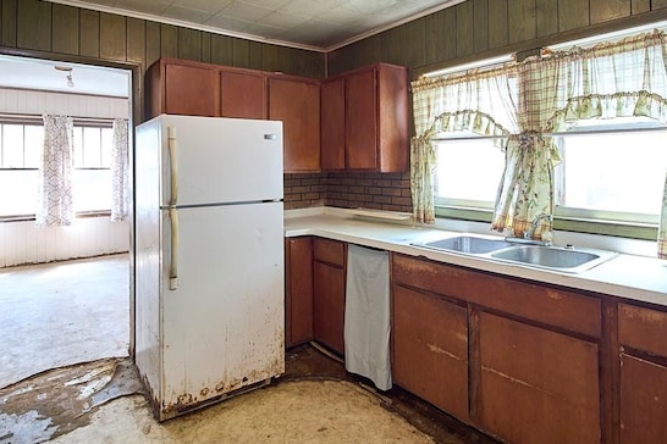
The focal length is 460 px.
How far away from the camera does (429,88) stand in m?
3.14

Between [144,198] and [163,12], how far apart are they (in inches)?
52.4

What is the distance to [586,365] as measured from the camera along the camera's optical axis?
70.7 inches

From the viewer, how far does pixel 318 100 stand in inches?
147

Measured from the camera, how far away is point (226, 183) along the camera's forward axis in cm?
255

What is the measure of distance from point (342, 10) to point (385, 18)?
359 mm

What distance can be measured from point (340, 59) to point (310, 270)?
1.86 metres

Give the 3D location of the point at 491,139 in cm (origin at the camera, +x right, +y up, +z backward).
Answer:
(96, 50, -281)

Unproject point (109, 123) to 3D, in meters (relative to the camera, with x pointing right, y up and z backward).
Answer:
(-3.36, 1.47, -6.81)

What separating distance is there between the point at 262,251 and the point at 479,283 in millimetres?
1242

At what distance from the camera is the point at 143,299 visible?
2.71m

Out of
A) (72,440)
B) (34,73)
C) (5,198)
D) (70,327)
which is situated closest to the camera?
(72,440)

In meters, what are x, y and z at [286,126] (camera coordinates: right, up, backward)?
(-0.37, 0.74, -3.56)

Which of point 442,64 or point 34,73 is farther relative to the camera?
point 34,73

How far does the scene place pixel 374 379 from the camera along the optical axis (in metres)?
2.74

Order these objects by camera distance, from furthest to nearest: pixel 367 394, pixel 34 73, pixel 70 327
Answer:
1. pixel 34 73
2. pixel 70 327
3. pixel 367 394

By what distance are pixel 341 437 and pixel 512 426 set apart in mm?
806

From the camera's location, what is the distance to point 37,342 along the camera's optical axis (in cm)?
350

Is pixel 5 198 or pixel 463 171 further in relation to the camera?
pixel 5 198

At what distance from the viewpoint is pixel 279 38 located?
370 cm

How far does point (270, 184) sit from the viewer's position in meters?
2.74

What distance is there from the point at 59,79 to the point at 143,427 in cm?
484

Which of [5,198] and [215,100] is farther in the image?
[5,198]
